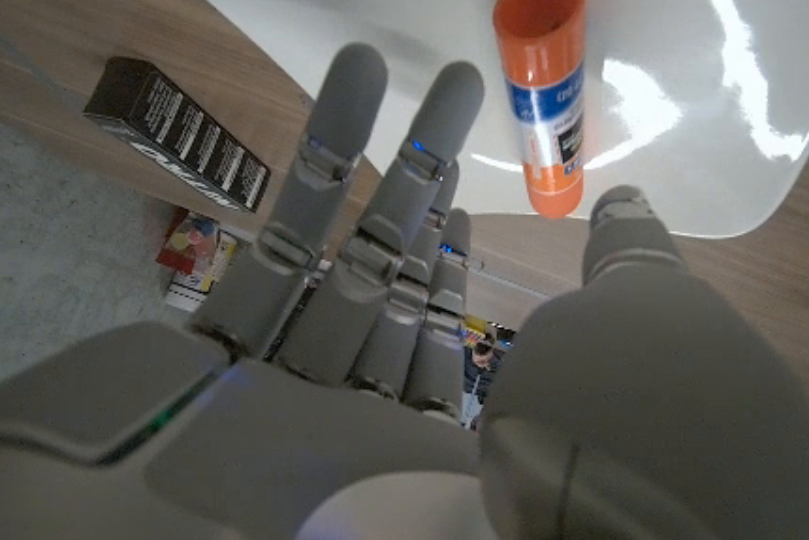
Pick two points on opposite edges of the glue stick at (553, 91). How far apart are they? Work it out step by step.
Physical size ≈ 2.4 cm
Endpoints: (509, 91), (582, 92)
Size in the image = sqrt((582 - 509)^2 + (92 - 91)^2) = 73 px
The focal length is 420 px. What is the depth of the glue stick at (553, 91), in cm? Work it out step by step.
Depth = focal length * physical size / size in the image = 420 * 2.4 / 73 = 13.8 cm
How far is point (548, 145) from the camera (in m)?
0.155
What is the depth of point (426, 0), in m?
0.145
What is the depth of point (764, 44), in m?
0.120
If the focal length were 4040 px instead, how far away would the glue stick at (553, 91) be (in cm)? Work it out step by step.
Depth = focal length * physical size / size in the image = 4040 * 2.4 / 73 = 132.8 cm
